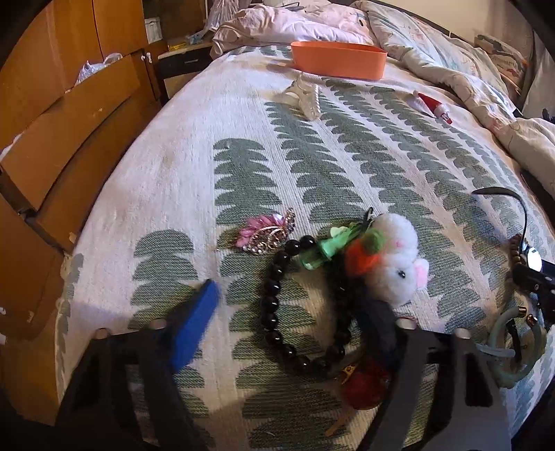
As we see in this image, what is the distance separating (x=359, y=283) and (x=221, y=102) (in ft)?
0.885

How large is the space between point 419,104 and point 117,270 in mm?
444

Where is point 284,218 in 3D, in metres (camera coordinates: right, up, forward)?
(0.004, 0.005, 0.138)

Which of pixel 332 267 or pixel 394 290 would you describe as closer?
pixel 394 290

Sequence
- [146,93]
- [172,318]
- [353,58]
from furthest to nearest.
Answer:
[146,93], [353,58], [172,318]

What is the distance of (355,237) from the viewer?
11.7 centimetres

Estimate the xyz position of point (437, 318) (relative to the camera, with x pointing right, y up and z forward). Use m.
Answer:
(0.099, -0.058, 0.097)

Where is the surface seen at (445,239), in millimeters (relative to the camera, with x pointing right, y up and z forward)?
(128, -11, 129)

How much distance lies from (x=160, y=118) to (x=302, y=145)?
237mm

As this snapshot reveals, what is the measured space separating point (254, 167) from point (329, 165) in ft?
0.206

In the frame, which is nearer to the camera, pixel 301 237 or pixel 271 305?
pixel 271 305

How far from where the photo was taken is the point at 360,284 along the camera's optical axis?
0.319 ft

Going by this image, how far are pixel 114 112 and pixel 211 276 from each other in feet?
3.353

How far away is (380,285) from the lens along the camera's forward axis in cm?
8.9

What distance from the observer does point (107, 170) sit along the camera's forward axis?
0.702m

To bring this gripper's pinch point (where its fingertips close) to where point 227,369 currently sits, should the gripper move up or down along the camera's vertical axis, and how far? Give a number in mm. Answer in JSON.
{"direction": "down", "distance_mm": 34}

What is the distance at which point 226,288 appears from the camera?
0.110 meters

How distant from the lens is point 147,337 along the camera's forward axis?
6.3 cm

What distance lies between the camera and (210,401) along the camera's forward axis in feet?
0.235

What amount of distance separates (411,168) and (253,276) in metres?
0.174

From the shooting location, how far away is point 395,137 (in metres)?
0.204

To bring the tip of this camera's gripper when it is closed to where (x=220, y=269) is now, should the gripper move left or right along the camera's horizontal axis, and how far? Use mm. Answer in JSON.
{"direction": "left", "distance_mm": 32}

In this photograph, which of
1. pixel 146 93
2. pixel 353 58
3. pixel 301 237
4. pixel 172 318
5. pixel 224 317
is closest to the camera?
pixel 172 318

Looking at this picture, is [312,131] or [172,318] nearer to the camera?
[172,318]

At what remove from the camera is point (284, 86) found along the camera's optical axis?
11.39 inches

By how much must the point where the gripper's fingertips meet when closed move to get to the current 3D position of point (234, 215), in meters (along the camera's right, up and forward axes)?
(-0.028, 0.041, 0.006)

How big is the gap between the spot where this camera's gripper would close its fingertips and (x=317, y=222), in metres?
0.046
